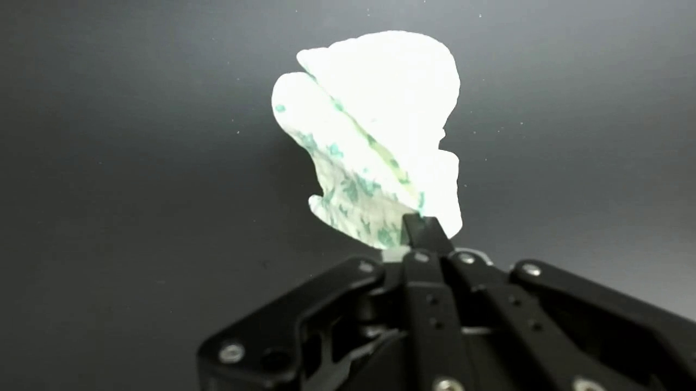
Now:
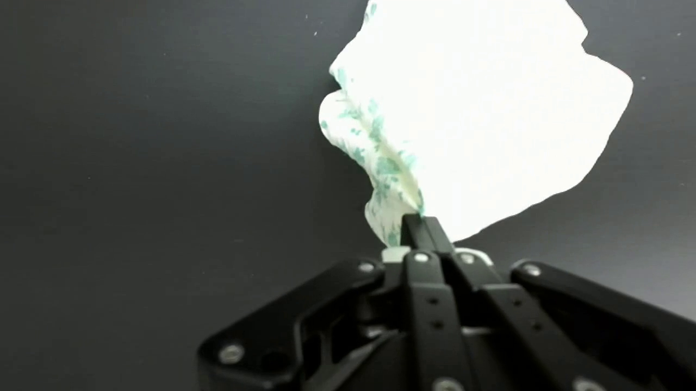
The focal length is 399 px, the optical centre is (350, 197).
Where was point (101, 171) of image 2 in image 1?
[48, 218]
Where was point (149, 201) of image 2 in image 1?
[87, 246]
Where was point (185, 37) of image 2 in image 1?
[135, 124]
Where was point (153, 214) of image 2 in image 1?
[89, 257]
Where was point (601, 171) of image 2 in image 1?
hidden
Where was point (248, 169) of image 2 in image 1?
[175, 226]
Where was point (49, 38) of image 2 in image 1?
[23, 113]
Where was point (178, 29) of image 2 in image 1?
[131, 118]
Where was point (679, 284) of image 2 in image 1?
hidden
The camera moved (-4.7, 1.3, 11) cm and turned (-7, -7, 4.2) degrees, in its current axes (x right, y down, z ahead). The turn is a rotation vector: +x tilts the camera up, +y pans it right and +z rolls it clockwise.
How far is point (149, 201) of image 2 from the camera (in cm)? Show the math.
Same point in image 1: (87, 246)
Lens distortion: small
Corrected for the turn = (87, 246) rotated by (7, 7, -4.2) degrees = (156, 211)
Parallax in y = 211 - 201 = 10 px
Pixels from centre = 211 - 197 = 14 px
Depth = (focal length * move down - pixels from centre * move ahead) / parallax = (399 * 1.3 - 14 * 11) / 10 = (518.7 - 154) / 10 = 364.7 / 10 = 36.5 cm
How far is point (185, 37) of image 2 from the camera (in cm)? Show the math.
Same point in image 1: (135, 124)
Lens distortion: small
Corrected for the turn = (135, 124) rotated by (7, 7, -4.2) degrees = (183, 92)
Parallax in y = 92 - 37 = 55 px
Pixels from centre = 92 - 197 = -105 px
Depth = (focal length * move down - pixels from centre * move ahead) / parallax = (399 * 1.3 - (-105) * 11) / 55 = (518.7 - (-1155)) / 55 = 1673.7 / 55 = 30.4 cm
